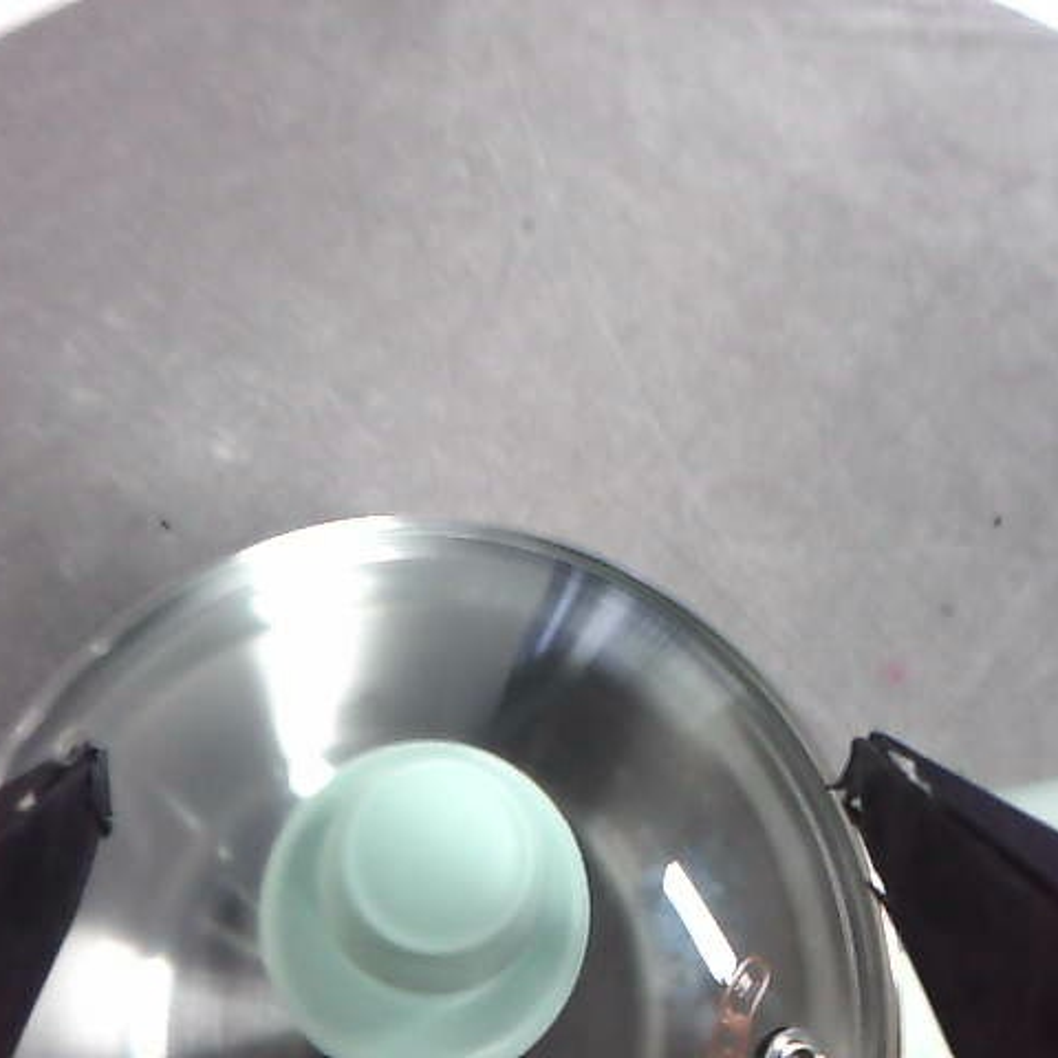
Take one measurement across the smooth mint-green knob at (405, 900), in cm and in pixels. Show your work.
True size ≈ 4.8 cm
Opposite edges: (263, 900), (587, 900)
Size in the image = 587 - 263 = 324 px
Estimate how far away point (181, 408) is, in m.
0.398
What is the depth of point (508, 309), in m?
0.444
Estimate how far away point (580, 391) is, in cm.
42.3
